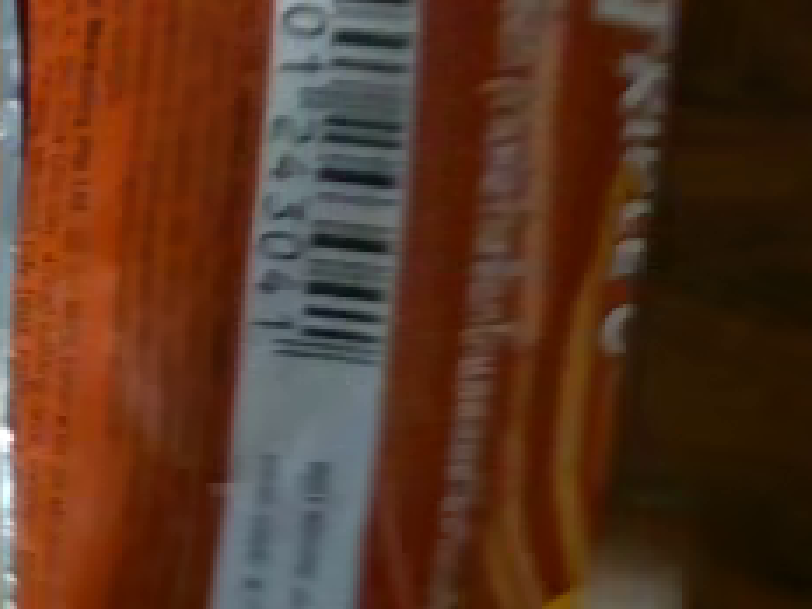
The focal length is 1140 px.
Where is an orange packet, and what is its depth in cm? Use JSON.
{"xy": [351, 12], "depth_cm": 6.7}
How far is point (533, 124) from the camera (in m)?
0.07
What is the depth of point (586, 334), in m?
0.07
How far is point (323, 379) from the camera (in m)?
0.07
